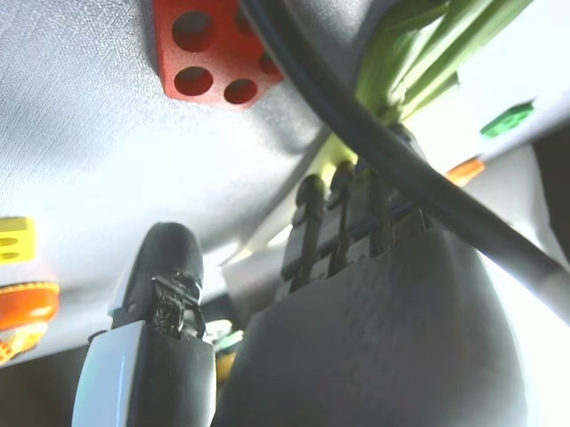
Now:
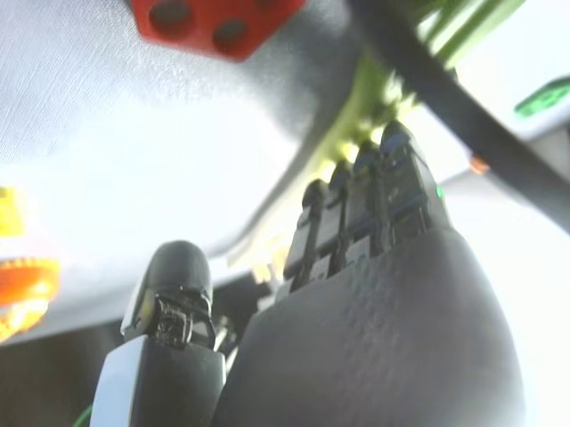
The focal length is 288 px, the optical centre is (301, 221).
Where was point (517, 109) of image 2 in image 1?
[483, 132]
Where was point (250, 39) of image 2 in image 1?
[256, 91]
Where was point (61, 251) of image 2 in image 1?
[63, 273]
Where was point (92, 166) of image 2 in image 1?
[105, 195]
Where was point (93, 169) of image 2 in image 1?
[105, 198]
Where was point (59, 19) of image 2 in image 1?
[97, 79]
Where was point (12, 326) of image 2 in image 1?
[13, 349]
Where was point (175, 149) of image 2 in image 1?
[181, 178]
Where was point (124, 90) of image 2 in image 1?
[143, 131]
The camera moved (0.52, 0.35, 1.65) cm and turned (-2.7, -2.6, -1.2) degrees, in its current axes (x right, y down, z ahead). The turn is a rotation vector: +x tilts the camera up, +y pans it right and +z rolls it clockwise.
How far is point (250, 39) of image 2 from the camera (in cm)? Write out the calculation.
Same point in image 1: (256, 91)
Lens distortion: small
With the camera's turn undone = (256, 91) rotated by (2.7, 2.6, 1.2) degrees = (271, 74)
Parallax in y = 74 - 39 = 35 px
Pixels from centre = 74 - 221 = -147 px
Depth = (focal length * move down - pixels from centre * move ahead) / parallax = (288 * 0.35 - (-147) * 1.65) / 35 = (100.8 - (-242.55)) / 35 = 343.35 / 35 = 9.8 cm
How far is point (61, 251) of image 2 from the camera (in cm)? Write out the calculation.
Same point in image 1: (63, 273)
Lens distortion: small
With the camera's turn undone = (63, 273) rotated by (2.7, 2.6, 1.2) degrees = (85, 253)
Parallax in x = 85 - 61 = 24 px
Pixels from centre = 85 - 301 = -216 px
Depth = (focal length * move right - pixels from centre * move ahead) / parallax = (288 * 0.52 - (-216) * 1.65) / 24 = (149.76 - (-356.4)) / 24 = 506.16 / 24 = 21.1 cm
